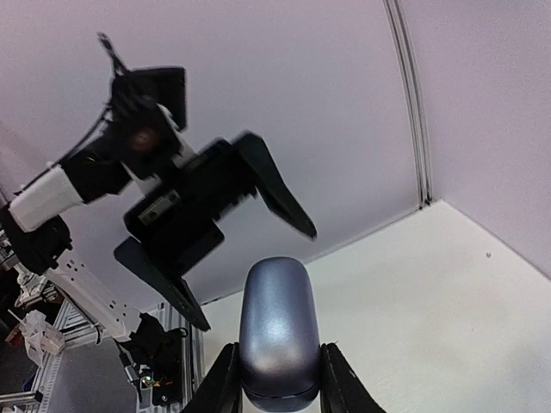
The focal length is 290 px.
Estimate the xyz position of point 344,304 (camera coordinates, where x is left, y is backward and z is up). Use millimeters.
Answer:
(-138, -565, -200)

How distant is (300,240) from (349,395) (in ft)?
2.245

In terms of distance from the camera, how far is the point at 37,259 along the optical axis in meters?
0.348

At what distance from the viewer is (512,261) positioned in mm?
471

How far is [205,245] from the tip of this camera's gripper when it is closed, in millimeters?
149

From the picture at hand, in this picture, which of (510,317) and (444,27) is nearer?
(510,317)

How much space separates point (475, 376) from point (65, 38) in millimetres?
959

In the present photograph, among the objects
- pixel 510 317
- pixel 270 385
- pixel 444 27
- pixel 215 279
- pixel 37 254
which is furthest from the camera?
pixel 215 279

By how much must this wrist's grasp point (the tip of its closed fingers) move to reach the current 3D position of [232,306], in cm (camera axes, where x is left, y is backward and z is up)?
(10.7, -57.2, -18.7)

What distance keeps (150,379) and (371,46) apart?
33.35 inches

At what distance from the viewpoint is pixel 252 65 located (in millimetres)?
543

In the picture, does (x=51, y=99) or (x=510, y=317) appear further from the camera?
(x=51, y=99)

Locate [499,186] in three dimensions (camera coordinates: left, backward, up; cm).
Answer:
(-45.7, -48.2, 4.0)

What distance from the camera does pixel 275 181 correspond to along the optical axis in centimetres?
18.9

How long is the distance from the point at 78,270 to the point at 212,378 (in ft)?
1.547

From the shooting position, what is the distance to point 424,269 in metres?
0.560

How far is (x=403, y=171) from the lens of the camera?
2.416 ft

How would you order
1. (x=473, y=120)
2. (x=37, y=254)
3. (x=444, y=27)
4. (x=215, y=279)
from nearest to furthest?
(x=37, y=254) < (x=444, y=27) < (x=473, y=120) < (x=215, y=279)

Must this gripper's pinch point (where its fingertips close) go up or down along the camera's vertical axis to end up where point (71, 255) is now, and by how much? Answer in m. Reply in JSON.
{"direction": "down", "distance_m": 0.031}

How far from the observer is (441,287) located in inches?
19.86

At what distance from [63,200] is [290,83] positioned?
475 millimetres

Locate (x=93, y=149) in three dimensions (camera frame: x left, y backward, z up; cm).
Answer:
(18.0, -24.7, 5.6)

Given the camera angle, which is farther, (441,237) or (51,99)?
(441,237)

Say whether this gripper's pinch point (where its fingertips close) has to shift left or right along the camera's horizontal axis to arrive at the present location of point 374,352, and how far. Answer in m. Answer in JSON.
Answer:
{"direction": "right", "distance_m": 0.168}

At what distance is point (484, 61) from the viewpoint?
38.8 cm

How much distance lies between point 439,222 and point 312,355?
695 mm

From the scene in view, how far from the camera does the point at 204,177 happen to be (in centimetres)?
20.7
